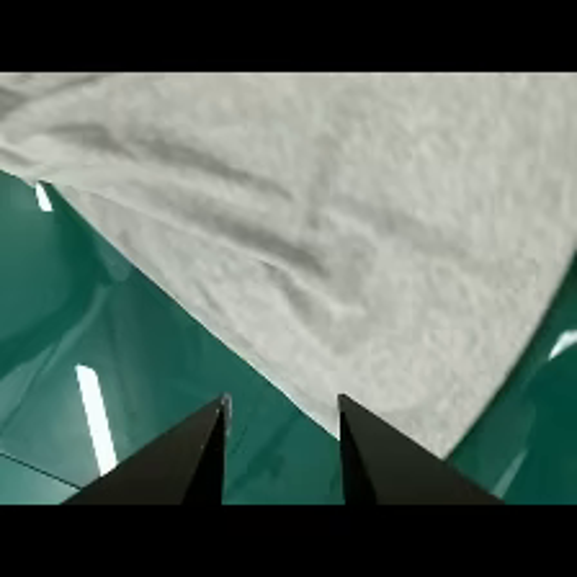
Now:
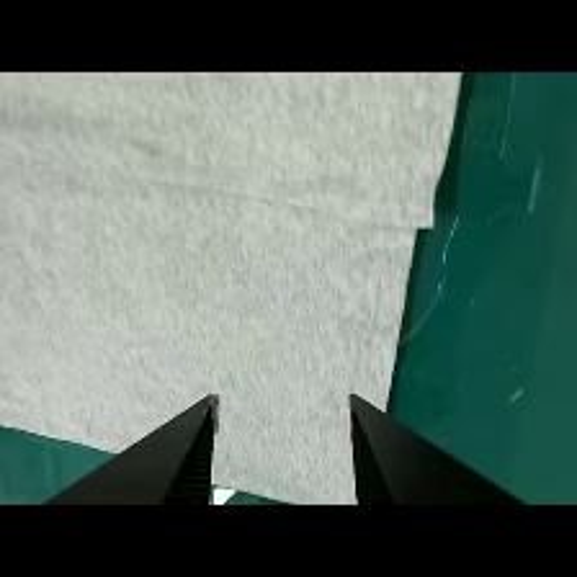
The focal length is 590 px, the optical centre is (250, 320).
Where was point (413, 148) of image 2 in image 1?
out of view
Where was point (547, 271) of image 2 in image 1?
out of view
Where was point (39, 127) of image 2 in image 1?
[136, 115]
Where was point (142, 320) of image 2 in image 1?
[241, 329]
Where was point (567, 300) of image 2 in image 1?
out of view
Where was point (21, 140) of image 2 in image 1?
[119, 129]
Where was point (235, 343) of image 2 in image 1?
[341, 366]
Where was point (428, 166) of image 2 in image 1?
out of view
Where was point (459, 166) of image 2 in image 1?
out of view
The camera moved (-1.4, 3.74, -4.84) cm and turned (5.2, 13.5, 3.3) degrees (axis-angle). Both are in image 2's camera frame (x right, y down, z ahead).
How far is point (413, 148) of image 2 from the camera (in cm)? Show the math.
In image 1: out of view, so can't triangulate
Estimated depth ≈ 28.7 cm
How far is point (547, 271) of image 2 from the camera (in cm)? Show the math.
In image 1: out of view, so can't triangulate
Estimated depth ≈ 29.3 cm
